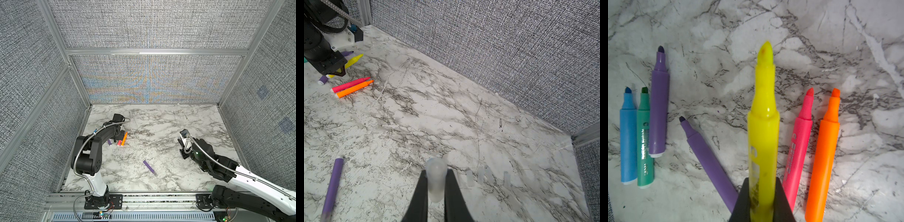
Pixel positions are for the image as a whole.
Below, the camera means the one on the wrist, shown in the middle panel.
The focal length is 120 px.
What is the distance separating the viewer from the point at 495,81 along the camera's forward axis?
610 mm

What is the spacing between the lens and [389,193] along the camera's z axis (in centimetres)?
26.7

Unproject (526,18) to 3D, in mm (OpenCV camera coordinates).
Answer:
(256, -296, 452)

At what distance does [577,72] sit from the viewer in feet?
1.607

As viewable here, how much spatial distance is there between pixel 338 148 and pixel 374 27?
644mm

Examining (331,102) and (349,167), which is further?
(331,102)

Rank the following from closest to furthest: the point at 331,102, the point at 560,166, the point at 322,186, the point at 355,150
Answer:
the point at 322,186 < the point at 355,150 < the point at 331,102 < the point at 560,166

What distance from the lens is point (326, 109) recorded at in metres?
0.319

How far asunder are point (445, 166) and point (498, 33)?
0.556 m

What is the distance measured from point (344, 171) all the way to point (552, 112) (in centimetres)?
77.0

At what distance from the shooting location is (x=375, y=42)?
1.830 feet

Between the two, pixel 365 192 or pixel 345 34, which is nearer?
pixel 365 192

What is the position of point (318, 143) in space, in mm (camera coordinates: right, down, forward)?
(-326, 75, 270)

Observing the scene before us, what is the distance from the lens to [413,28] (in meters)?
0.610

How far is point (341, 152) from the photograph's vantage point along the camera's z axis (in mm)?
277

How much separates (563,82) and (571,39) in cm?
14.4

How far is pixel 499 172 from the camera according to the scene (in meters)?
0.386
